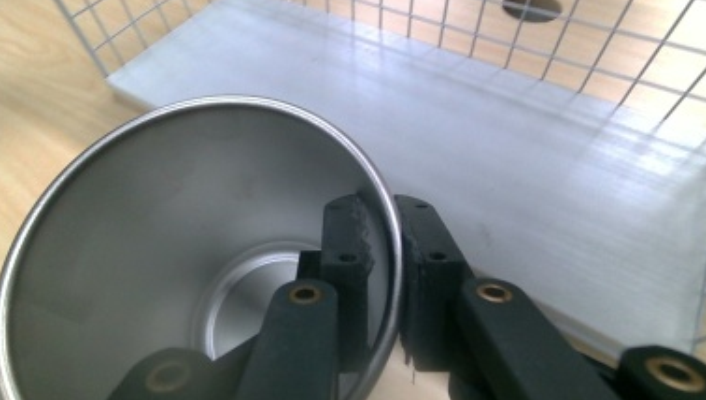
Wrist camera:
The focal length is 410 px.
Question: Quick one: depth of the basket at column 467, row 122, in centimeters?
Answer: Maybe 26.1 cm.

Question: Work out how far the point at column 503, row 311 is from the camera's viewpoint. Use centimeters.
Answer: About 6.7 cm.

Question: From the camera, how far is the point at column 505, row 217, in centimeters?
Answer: 21.9 cm.

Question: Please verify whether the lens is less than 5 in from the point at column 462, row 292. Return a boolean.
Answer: true

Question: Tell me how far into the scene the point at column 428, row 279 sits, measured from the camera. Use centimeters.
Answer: I'd say 7.9 cm.

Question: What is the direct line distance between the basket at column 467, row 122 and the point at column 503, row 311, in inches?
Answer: 8.3 in

